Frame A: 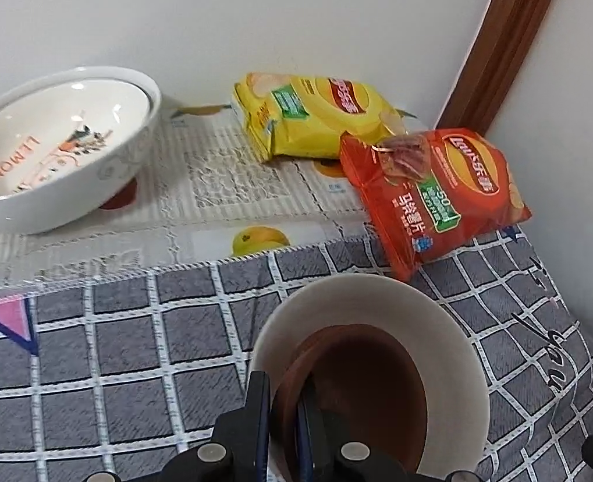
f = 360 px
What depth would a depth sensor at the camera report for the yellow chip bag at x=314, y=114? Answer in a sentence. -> Relative to the camera, the yellow chip bag at x=314, y=114 sits at a depth of 0.308 metres.
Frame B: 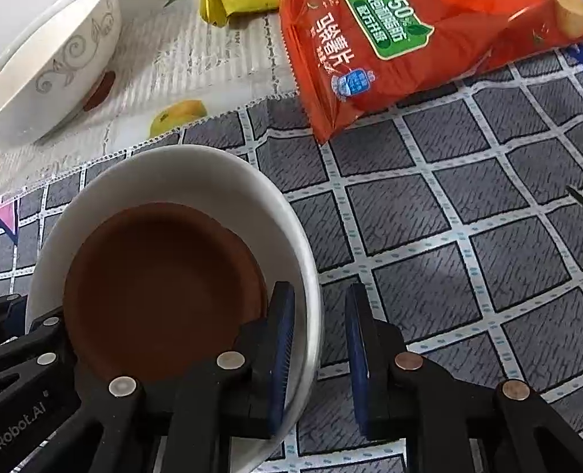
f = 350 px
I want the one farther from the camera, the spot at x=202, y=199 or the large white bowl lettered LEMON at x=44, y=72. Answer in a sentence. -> From the camera's viewpoint, the farther of the spot at x=202, y=199 and the large white bowl lettered LEMON at x=44, y=72 is the large white bowl lettered LEMON at x=44, y=72.
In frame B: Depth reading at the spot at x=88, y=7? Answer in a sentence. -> From the lens, the spot at x=88, y=7 is about 0.258 metres away.
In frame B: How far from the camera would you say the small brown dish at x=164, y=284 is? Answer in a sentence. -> The depth of the small brown dish at x=164, y=284 is 0.125 metres.
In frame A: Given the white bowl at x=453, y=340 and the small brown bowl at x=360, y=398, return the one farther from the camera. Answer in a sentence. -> Of the white bowl at x=453, y=340 and the small brown bowl at x=360, y=398, the one with the larger depth is the white bowl.
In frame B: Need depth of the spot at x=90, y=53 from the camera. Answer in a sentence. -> The photo places the spot at x=90, y=53 at a depth of 0.211 metres.
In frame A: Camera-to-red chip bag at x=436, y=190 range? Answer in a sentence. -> The z-distance from the camera to the red chip bag at x=436, y=190 is 0.261 metres.
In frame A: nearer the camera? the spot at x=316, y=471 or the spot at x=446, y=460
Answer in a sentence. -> Of the spot at x=316, y=471 and the spot at x=446, y=460, the shallower in depth is the spot at x=316, y=471.
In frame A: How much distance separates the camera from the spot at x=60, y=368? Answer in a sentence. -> From the lens, the spot at x=60, y=368 is about 0.164 metres away.
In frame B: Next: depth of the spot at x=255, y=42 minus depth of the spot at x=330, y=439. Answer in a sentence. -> The spot at x=255, y=42 is farther from the camera than the spot at x=330, y=439 by 0.111 metres.
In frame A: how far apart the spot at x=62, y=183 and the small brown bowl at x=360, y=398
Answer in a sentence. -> A straight line from the spot at x=62, y=183 to the small brown bowl at x=360, y=398 would be 0.195 metres long.
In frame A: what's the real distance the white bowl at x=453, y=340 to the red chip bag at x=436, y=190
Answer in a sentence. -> The distance of the white bowl at x=453, y=340 from the red chip bag at x=436, y=190 is about 0.129 metres.
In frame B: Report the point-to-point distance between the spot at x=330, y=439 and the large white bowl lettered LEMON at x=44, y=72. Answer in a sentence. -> A straight line from the spot at x=330, y=439 to the large white bowl lettered LEMON at x=44, y=72 would be 0.274 metres long.
